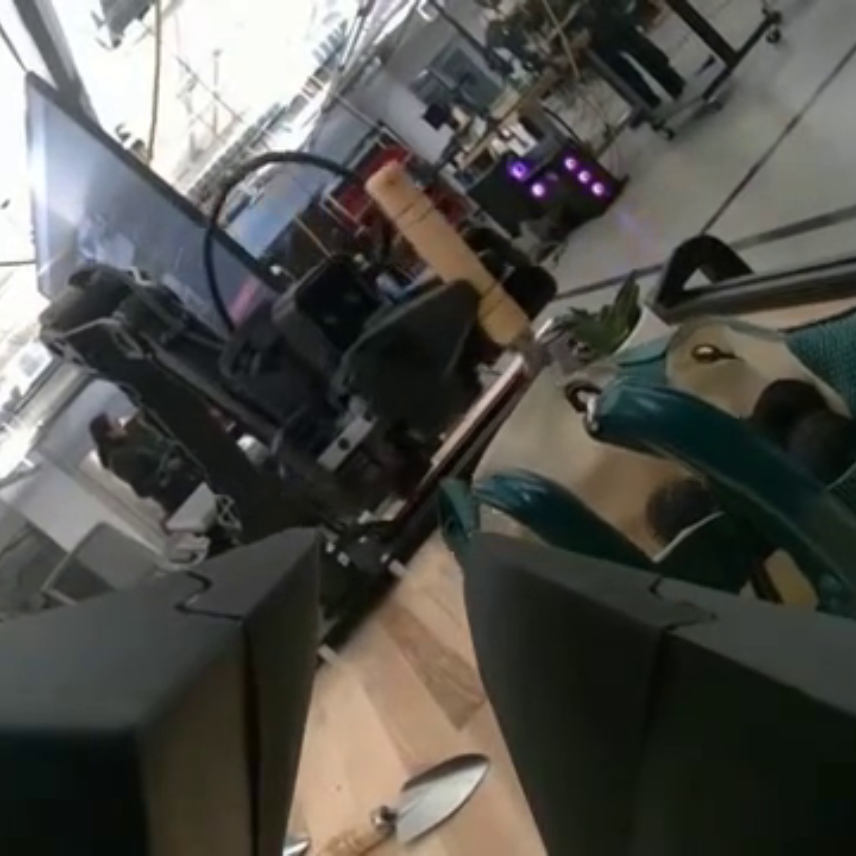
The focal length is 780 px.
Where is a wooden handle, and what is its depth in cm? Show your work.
Pixel: (424, 227)
Endpoints: (379, 172), (520, 343)
Apparent span = sqrt((520 - 379)^2 + (343 - 172)^2) = 222 px
Physical span: about 9.5 cm
Distance = focal length * physical span / apparent span = 780 * 9.5 / 222 = 33.4 cm
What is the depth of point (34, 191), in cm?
124.0
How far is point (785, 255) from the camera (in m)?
2.639
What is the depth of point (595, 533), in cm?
17.1
